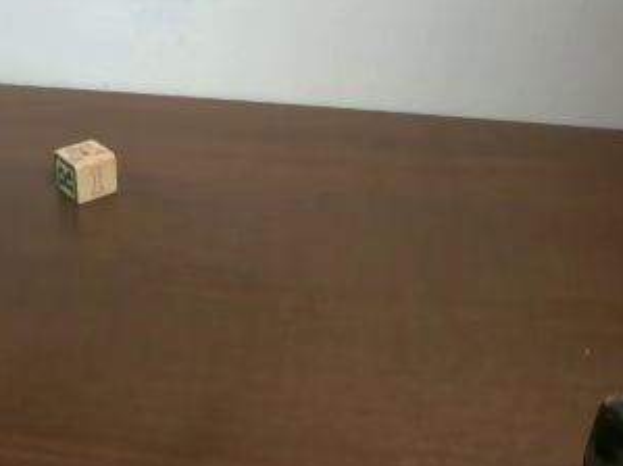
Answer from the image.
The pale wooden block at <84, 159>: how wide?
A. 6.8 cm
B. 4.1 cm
B.

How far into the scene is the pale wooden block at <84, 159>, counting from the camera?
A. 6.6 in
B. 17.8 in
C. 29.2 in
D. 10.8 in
B.

